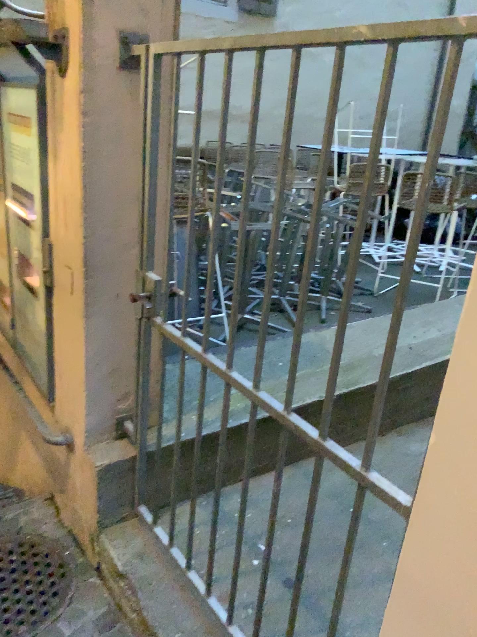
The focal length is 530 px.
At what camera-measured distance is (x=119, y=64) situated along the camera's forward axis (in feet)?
5.43

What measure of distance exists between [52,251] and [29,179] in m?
0.58

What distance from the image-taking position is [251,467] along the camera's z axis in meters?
2.26

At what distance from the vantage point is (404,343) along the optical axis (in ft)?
10.4

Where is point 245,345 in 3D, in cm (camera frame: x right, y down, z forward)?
(5, 20, 309)

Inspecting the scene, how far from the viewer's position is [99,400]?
2.02m

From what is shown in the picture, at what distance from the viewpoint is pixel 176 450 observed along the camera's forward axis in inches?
87.0

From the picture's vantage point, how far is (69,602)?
2.00 meters

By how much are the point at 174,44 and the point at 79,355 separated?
1.12 meters

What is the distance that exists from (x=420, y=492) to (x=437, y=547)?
76 millimetres

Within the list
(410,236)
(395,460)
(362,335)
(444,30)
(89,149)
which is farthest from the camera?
(362,335)

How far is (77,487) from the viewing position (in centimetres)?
217

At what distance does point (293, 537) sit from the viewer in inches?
82.4

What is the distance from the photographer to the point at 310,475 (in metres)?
1.28

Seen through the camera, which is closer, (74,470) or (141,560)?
(141,560)

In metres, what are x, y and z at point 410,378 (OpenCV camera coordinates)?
(1.05, 0.41, 3.20)

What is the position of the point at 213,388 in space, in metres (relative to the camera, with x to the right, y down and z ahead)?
(-0.11, 0.35, 2.39)

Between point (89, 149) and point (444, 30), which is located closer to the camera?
point (444, 30)

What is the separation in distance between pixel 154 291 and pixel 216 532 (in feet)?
3.18

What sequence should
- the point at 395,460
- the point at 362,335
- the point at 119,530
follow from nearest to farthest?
the point at 119,530, the point at 395,460, the point at 362,335

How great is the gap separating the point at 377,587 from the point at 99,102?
195 centimetres

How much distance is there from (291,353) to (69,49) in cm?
119

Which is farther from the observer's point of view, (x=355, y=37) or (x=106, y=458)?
(x=106, y=458)
